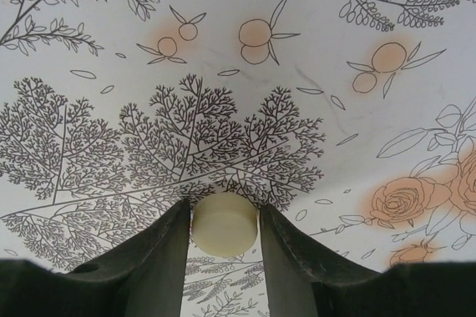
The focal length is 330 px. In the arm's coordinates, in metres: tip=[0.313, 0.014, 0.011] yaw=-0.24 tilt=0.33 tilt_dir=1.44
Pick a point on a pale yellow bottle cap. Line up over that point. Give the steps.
Pale yellow bottle cap: at (225, 223)
Going straight down, the gripper lands at: (224, 208)
Offset right in the picture ≈ 0.000 m
Offset up in the picture ≈ -0.001 m
Picture right, in the arm's axes = (cos(yaw), sin(yaw)) = (cos(-0.24), sin(-0.24)) = (0.971, -0.238)
Picture up, in the arm's axes = (-sin(yaw), cos(yaw)) = (0.238, 0.971)
Move = offset right * picture right + offset up * picture up = 0.000 * (0.971, -0.238) + (-0.001) * (0.238, 0.971) = (0.000, -0.001) m
New position = tip + move = (0.313, 0.014) + (0.000, -0.001) = (0.313, 0.013) m
Distance to move = sqrt(0.000^2 + (-0.001)^2) = 0.001 m
Lined up already (within 0.02 m)? 0.001 < 0.02, so yes
